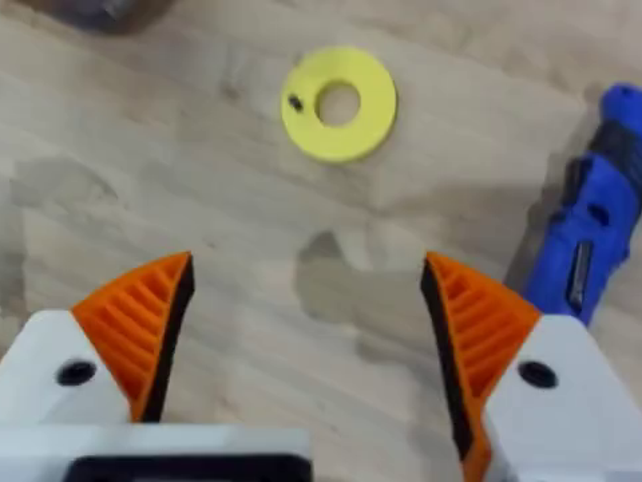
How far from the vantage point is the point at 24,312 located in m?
0.443

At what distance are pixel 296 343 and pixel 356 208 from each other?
0.123 metres

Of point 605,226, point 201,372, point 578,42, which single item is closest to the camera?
point 605,226

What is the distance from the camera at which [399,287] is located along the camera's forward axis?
396 millimetres

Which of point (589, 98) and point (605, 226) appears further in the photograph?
point (589, 98)

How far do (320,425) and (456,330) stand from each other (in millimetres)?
254

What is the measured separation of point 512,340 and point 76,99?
15.90 inches

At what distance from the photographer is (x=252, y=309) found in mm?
413

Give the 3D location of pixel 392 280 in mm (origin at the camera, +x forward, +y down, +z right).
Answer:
(397, 32, 57)

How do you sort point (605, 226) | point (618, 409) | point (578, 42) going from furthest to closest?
point (578, 42)
point (605, 226)
point (618, 409)

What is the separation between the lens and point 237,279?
1.355ft

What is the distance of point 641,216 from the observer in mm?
371

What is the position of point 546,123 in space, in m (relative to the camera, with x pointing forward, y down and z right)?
(0.374, -0.088, 0.168)

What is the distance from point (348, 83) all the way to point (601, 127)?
180 mm

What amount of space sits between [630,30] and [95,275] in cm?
46.8

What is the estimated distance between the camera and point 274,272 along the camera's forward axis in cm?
40.9

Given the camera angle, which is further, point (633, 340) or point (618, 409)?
point (633, 340)

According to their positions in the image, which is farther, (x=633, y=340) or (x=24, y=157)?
(x=24, y=157)

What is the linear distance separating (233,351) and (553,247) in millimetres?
262

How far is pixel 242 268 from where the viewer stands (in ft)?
1.350

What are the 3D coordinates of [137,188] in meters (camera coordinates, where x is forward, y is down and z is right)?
(0.419, -0.046, -0.161)

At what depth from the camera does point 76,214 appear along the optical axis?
0.428 meters

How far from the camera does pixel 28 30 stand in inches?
16.65
